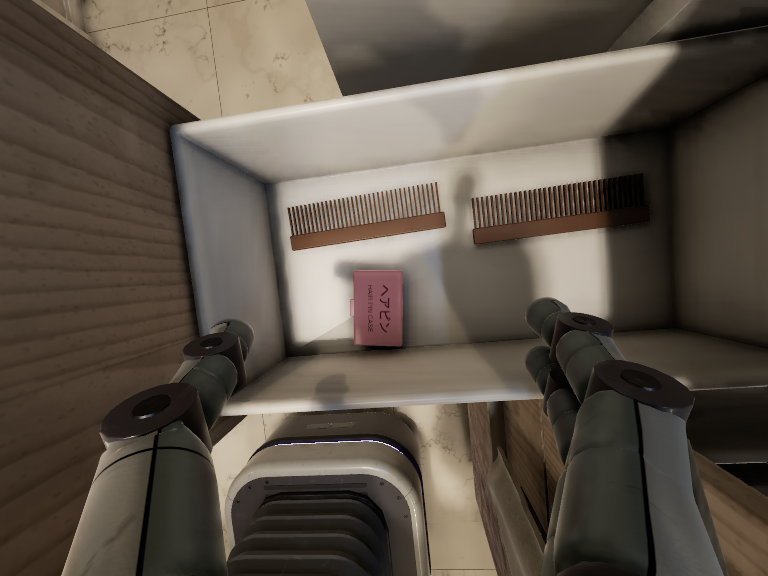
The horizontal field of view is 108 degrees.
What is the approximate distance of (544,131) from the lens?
22.1 centimetres

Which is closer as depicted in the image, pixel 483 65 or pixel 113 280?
pixel 113 280

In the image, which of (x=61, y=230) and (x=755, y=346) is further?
(x=755, y=346)

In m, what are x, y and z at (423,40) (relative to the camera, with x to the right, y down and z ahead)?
(0.023, -0.143, 0.161)

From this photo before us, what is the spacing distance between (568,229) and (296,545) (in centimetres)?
68.1

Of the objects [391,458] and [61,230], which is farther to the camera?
[391,458]

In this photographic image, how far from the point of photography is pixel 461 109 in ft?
0.580

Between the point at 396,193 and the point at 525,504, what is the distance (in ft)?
1.012

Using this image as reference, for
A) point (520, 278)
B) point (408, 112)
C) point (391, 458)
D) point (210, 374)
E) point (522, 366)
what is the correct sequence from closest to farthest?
point (210, 374) → point (408, 112) → point (522, 366) → point (520, 278) → point (391, 458)

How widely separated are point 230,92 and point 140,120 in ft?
2.982

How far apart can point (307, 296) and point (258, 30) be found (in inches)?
38.79

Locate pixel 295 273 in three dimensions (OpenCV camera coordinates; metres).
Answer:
(-0.088, -0.014, 0.278)

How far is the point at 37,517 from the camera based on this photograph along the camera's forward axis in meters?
0.100

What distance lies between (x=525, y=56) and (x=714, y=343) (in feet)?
0.799

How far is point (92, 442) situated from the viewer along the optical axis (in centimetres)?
11.9

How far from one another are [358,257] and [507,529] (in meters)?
0.316

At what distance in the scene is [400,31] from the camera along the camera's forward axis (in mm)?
153

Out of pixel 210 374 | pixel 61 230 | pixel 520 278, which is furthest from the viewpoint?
pixel 520 278

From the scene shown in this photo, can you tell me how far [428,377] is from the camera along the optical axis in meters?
0.195

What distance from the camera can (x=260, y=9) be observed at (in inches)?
32.16

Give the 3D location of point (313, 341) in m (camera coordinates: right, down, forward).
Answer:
(-0.071, 0.054, 0.281)

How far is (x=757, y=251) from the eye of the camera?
0.609 ft

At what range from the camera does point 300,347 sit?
0.928ft
